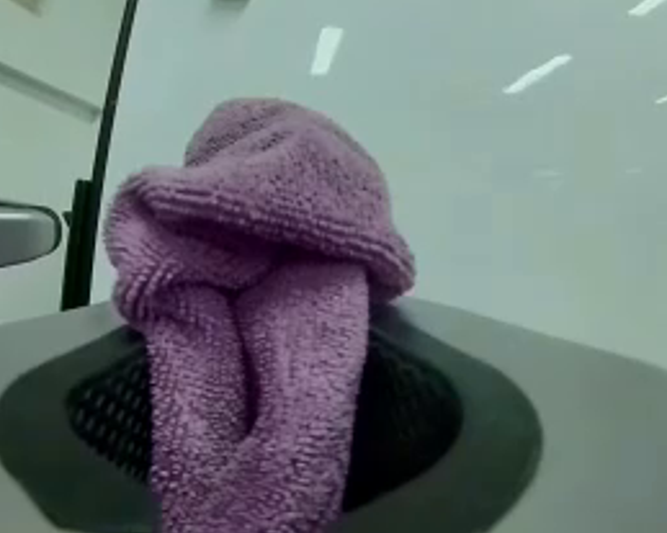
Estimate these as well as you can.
### distance camera point (104, 130)
46.8 cm.

### Checking: how far is point (132, 52) from my camera right now?
45.5 cm.

### Estimate how far from the lens point (81, 104) is.
113.9 cm.

